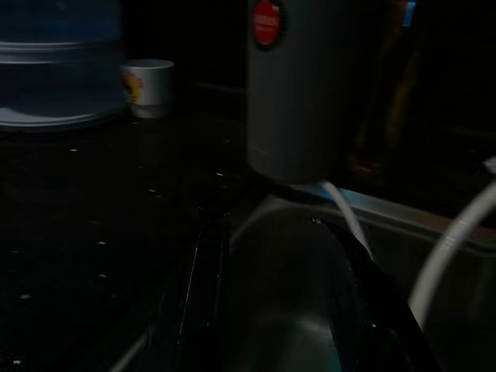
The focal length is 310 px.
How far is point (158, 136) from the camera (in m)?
0.447
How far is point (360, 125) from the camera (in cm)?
34.3
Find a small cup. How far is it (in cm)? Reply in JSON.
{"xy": [147, 77], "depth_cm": 47.0}
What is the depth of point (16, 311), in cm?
19.4
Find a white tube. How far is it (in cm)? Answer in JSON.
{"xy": [483, 204], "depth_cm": 21.3}
